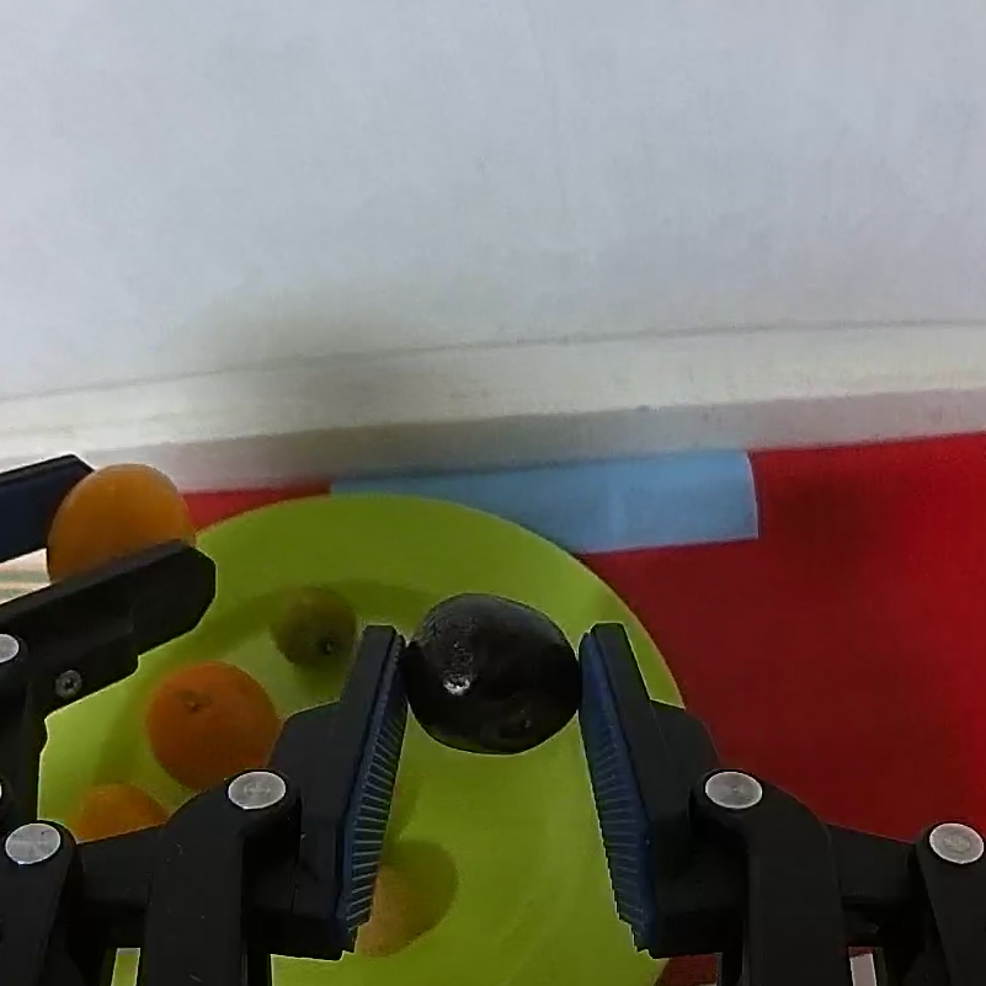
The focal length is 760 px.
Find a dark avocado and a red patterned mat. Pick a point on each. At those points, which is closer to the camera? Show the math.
Dark avocado: pixel (496, 671), depth ≈ 11.0 cm
Red patterned mat: pixel (910, 644), depth ≈ 21.8 cm
Compare the depths: 11.0 < 21.8
Answer: dark avocado
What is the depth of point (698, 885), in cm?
6.6
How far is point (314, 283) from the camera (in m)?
0.24
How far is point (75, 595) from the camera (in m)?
0.11
